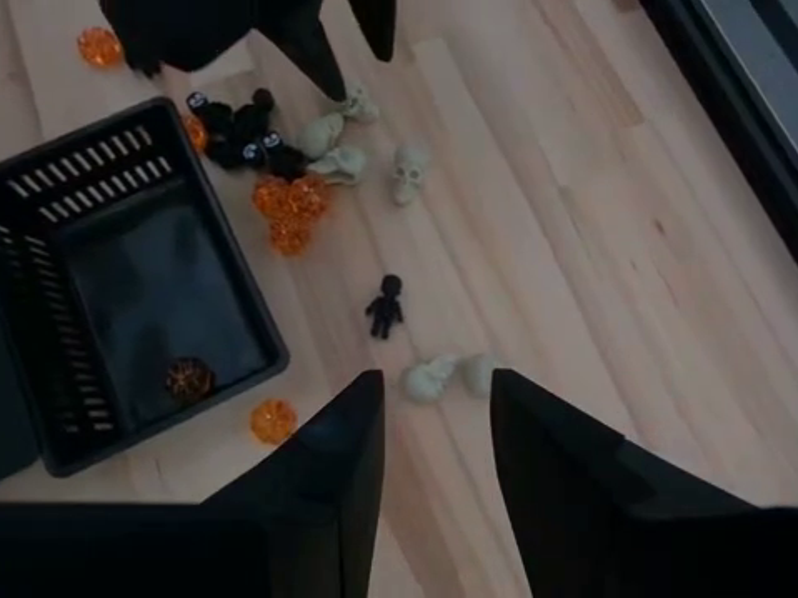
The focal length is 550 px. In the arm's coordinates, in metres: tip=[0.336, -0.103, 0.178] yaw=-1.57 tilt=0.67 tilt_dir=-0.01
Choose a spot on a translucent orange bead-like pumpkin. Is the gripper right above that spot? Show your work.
Translucent orange bead-like pumpkin: pixel (272, 423)
Going straight down, the gripper lands at: (398, 443)
Gap right in the image ≈ -0.064 m
Gap up in the image ≈ 0.008 m
Image right, in the arm's axes = (cos(yaw), sin(yaw)) = (cos(-1.57), sin(-1.57)) = (0.001, -1.000)
Image up, in the arm's axes = (-sin(yaw), cos(yaw)) = (1.000, 0.001)
Move = gap right × image right + gap up × image up = -0.064 × (0.001, -1.000) + 0.008 × (1.000, 0.001) = (0.008, 0.064) m
Goal = tip + move = (0.336, -0.103) + (0.008, 0.064) = (0.344, -0.039) m
Length of the move = √(0.008² + 0.064²) = 0.064 m
Lined up (within 0.02 m)? 0.064 ≥ 0.02, so no
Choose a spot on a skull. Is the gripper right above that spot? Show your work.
Skull: pixel (413, 157)
Going straight down, the gripper lands at: (398, 443)
Gap right in the image ≈ 0.009 m
Gap up in the image ≈ 0.157 m
Image right, in the arm's axes = (cos(yaw), sin(yaw)) = (cos(-1.57), sin(-1.57)) = (0.001, -1.000)
Image up, in the arm's axes = (-sin(yaw), cos(yaw)) = (1.000, 0.001)
Move = gap right × image right + gap up × image up = 0.009 × (0.001, -1.000) + 0.157 × (1.000, 0.001) = (0.157, -0.009) m
Goal = tip + move = (0.336, -0.103) + (0.157, -0.009) = (0.493, -0.112) m
Length of the move = √(0.157² + (-0.009)²) = 0.157 m
Lined up (within 0.02 m)? 0.157 ≥ 0.02, so no
